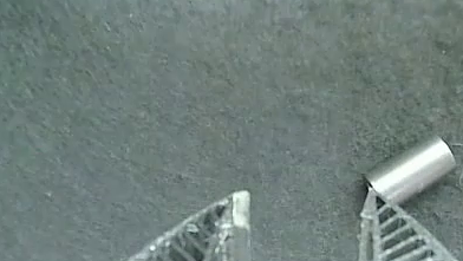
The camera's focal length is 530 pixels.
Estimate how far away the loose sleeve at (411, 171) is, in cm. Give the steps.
Physical size ≈ 1.6 cm
Endpoints: (402, 154), (422, 190)
Size in pixels = √((422 − 402)² + (190 − 154)²) = 41 px
Depth = focal length × physical size / size in pixels = 530 × 1.6 / 41 = 20.7 cm
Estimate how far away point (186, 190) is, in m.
0.21
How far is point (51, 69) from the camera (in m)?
0.21
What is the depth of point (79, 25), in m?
0.20
